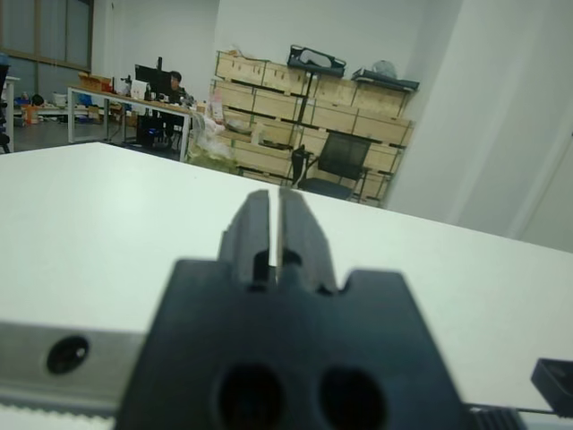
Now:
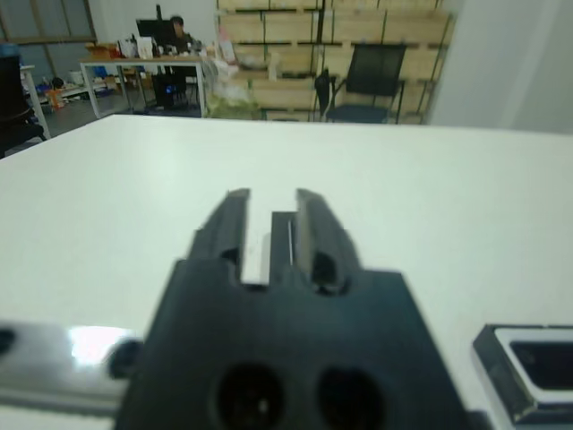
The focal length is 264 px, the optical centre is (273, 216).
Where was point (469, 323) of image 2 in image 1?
hidden
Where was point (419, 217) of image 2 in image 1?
hidden
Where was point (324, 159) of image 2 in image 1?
hidden
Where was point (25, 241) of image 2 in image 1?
out of view
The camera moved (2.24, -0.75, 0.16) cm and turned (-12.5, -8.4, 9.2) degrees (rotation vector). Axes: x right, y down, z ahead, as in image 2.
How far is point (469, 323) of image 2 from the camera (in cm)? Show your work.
Match in image 1: hidden, so can't triangulate
Depth by eye ≈ 17.3 cm
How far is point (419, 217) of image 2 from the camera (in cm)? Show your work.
Match in image 1: hidden, so can't triangulate
Depth by eye ≈ 27.3 cm
